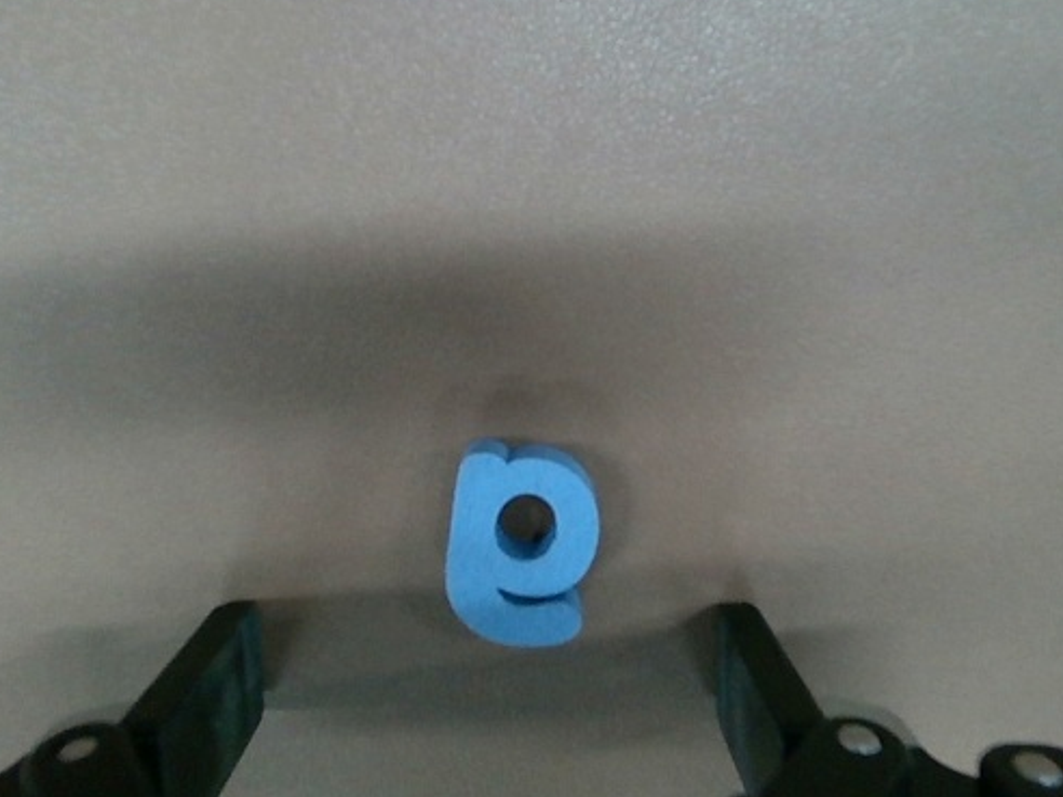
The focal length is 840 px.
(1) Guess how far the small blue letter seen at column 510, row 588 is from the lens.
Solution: Roughly 13.4 cm.
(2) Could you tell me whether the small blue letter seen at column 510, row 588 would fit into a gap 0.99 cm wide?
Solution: no
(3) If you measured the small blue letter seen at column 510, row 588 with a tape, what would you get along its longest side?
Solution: It's 3.3 cm long.
